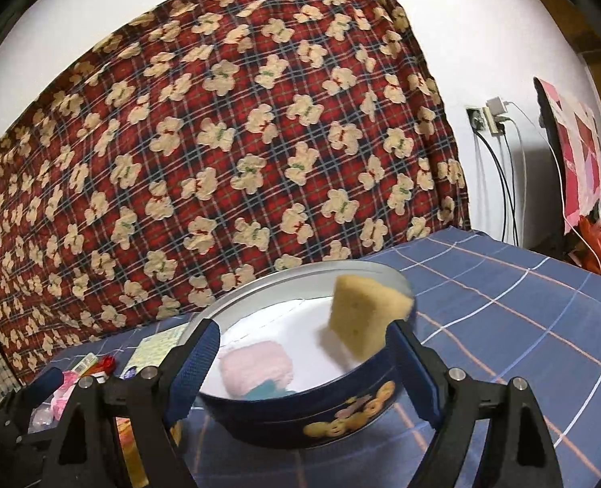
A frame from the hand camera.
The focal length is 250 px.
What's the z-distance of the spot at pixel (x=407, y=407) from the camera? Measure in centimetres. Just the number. 15.7
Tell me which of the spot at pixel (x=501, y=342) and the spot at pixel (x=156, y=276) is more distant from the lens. spot at pixel (x=156, y=276)
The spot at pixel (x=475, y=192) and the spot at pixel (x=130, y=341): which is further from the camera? spot at pixel (x=475, y=192)
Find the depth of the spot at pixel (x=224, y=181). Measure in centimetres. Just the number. 43.9
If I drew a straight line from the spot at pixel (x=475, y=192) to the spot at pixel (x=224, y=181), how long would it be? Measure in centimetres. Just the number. 63.3
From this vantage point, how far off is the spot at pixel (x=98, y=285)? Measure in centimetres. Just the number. 41.7
